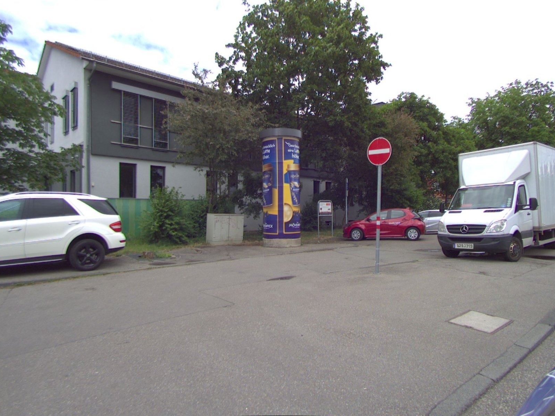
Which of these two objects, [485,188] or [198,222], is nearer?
[485,188]

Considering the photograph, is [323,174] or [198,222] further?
[323,174]

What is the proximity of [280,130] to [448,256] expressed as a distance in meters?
6.77

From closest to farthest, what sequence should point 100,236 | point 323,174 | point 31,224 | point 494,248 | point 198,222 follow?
point 31,224 → point 100,236 → point 494,248 → point 198,222 → point 323,174

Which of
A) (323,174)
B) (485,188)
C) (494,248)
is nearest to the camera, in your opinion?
(494,248)

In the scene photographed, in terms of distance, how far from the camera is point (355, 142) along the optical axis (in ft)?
60.5

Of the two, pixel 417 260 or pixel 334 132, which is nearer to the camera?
pixel 417 260

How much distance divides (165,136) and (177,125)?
16.6 ft

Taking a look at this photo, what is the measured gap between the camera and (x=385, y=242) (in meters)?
14.4

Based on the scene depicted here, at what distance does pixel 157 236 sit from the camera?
42.2ft

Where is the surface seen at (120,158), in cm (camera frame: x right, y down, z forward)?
(-738, -224, 1623)

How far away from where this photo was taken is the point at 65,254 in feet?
25.8

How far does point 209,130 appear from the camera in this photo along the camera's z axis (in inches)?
501

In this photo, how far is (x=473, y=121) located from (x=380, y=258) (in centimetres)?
4456

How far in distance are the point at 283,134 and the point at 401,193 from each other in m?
12.7

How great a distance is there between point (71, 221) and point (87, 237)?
58 centimetres

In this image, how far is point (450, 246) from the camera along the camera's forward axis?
1034 centimetres

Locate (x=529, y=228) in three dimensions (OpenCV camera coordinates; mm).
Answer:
(7351, 592, 9986)

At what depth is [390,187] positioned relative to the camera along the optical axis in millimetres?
21998

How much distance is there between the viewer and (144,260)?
9586 mm

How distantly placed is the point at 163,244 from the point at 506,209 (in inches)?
428

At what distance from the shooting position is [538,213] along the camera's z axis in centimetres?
1030

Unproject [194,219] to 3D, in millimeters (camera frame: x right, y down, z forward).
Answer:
(-3588, 474, 14872)
